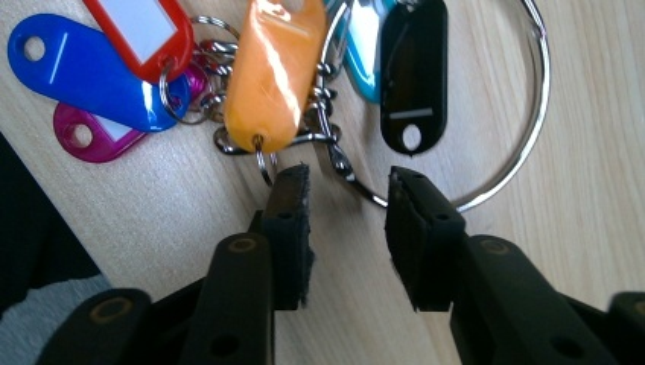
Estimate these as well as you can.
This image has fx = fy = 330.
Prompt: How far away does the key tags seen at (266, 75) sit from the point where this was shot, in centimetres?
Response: 9.1 cm.

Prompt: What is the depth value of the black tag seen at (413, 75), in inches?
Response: 4.0 in from the camera.

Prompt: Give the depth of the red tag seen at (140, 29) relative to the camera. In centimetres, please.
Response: Depth: 9.0 cm.

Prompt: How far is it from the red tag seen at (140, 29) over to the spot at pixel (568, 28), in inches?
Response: My estimate is 5.6 in.

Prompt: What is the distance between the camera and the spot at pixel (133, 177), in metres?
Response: It's roughly 0.103 m from the lens.

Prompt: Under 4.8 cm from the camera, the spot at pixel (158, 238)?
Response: no

